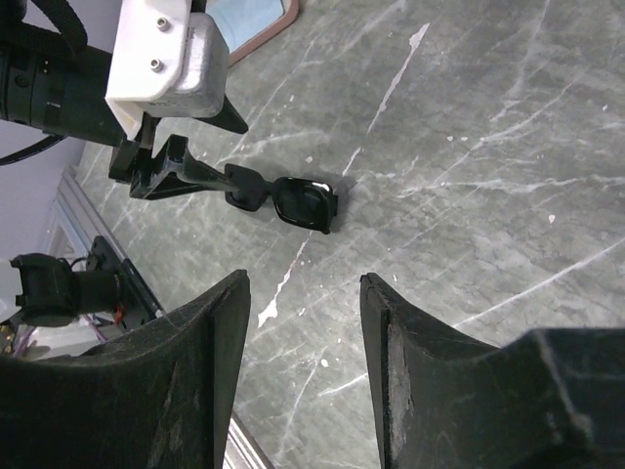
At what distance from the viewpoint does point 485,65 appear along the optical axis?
0.284 metres

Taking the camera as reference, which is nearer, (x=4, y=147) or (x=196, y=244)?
(x=196, y=244)

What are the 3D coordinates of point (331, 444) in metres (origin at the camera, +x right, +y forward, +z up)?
(0.011, 0.353, -0.196)

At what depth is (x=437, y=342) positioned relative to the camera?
78 millimetres

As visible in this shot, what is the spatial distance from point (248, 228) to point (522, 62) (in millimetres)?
296

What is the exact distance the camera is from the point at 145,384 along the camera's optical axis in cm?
6.1

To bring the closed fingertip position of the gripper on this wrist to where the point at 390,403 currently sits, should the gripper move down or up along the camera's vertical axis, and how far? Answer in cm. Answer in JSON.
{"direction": "down", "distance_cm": 2.2}

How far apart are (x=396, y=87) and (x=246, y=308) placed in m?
0.256

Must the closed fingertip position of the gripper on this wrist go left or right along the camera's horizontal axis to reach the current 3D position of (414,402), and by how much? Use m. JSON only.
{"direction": "right", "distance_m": 0.019}

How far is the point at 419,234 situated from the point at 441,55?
0.144 m

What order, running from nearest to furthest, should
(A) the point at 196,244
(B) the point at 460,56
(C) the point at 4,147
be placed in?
(B) the point at 460,56 → (A) the point at 196,244 → (C) the point at 4,147

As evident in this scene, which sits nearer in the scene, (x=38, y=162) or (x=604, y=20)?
(x=604, y=20)

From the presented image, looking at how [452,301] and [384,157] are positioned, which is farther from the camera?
[384,157]

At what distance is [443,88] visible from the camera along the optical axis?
302mm

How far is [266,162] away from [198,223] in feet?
0.425

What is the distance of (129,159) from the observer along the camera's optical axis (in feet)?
0.812

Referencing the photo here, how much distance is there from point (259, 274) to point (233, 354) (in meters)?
0.297

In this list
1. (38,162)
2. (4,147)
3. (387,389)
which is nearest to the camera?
(387,389)

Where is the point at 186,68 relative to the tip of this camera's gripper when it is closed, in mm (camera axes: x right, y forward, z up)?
(-56, 18, 88)

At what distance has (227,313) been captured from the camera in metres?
0.111

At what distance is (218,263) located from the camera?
45.3 centimetres

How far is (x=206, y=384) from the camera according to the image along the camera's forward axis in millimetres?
92

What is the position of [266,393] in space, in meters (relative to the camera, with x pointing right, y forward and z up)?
(-0.057, 0.403, -0.170)

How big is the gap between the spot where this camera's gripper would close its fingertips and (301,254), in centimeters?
23.2

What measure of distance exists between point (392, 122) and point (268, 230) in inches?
6.63

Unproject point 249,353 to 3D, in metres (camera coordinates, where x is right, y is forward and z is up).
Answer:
(-0.077, 0.419, -0.133)

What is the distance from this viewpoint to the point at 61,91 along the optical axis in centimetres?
21.2
